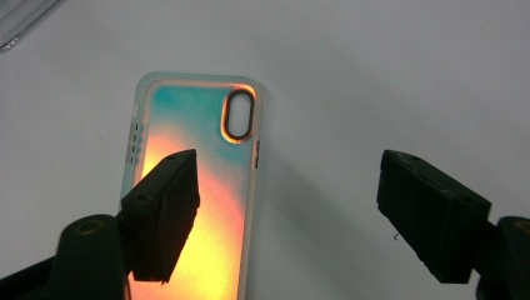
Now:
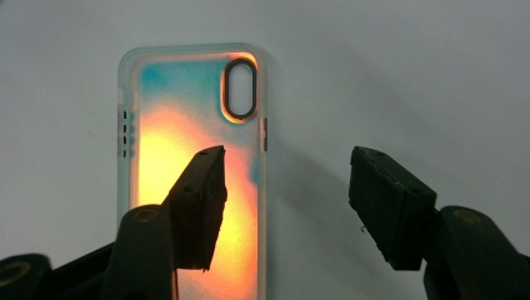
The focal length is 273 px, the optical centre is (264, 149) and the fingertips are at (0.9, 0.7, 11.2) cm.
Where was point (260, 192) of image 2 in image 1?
[247, 204]
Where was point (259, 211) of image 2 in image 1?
[245, 222]
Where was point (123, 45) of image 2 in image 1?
[141, 68]
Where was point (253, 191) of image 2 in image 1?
[241, 203]
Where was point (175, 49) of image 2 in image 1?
[187, 76]
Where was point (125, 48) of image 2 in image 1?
[144, 70]
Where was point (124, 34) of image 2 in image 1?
[145, 59]
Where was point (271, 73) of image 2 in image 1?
[267, 103]
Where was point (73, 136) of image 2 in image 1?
[86, 141]
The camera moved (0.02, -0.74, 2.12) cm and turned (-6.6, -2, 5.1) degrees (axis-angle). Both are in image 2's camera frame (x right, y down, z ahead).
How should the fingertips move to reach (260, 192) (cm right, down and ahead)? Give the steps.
Match in image 1: (247, 204)
Lens distortion: small
Without the rotation = (247, 204) rotated by (6.6, 2, -5.1) degrees = (260, 173)
Shift in y = 173 − 192 = -19 px
Pixels from centre = 173 − 149 = 24 px
Depth = (focal length × move down − pixels from centre × move ahead) / shift = (273 × (-0.74) − 24 × 2.12) / (-19) = (-202.02 − 50.88) / (-19) = -252.9 / (-19) = 13.3 cm
Right of the camera = (x − centre x) × depth / focal length = (260 − 264) × 13.3 / 273 = -0.2 cm
Down from the camera = (y − centre y) × depth / focal length = (192 − 149) × 13.3 / 273 = 2.1 cm
From the fingertips = (right, down, depth) − fingertips = (-0.2, 2.1, 13.3) − (0.9, 0.7, 11.2) = (-1.1, 1.4, 2.1) cm
Between the fingers? no
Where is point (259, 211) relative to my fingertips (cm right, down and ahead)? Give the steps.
Match in image 1: (245, 222)
Lens distortion: small
Without the rotation = (245, 222) rotated by (6.6, 2, -5.1) degrees = (260, 190)
Shift in y = 190 − 211 = -21 px
Pixels from centre = 190 − 149 = 41 px
Depth = (focal length × move down − pixels from centre × move ahead) / shift = (273 × (-0.74) − 41 × 2.12) / (-21) = (-202.02 − 86.92) / (-21) = -288.94 / (-21) = 13.8 cm
Right of the camera = (x − centre x) × depth / focal length = (259 − 264) × 13.8 / 273 = -0.3 cm
Down from the camera = (y − centre y) × depth / focal length = (211 − 149) × 13.8 / 273 = 3.1 cm
From the fingertips = (right, down, depth) − fingertips = (-0.3, 3.1, 13.8) − (0.9, 0.7, 11.2) = (-1.2, 2.4, 2.6) cm
Between the fingers? no
